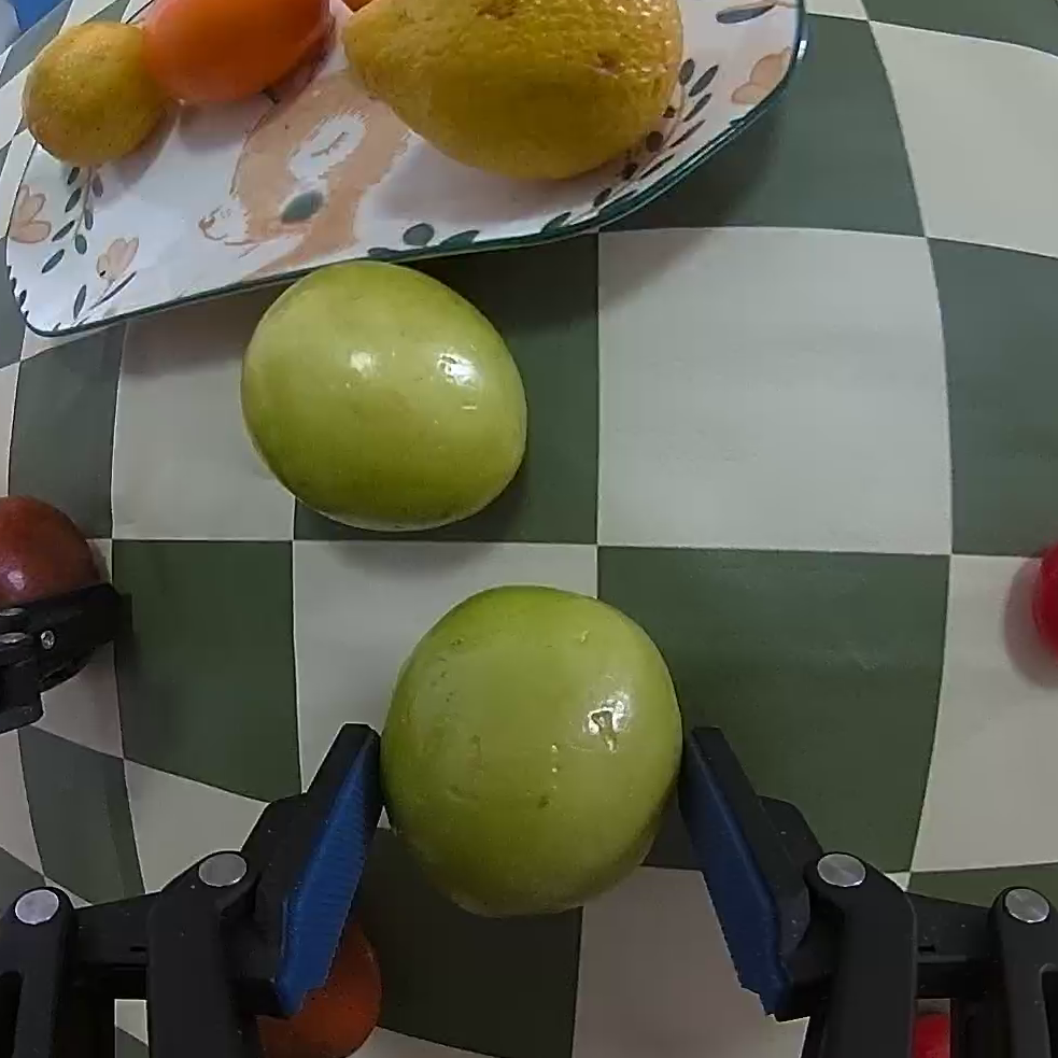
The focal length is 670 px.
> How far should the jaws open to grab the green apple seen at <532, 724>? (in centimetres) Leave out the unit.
4.9
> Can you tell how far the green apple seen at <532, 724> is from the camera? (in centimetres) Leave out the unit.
9.4
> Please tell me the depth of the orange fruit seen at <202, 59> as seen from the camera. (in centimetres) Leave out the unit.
13.0
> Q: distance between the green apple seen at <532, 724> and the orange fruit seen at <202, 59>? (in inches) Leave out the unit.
7.7
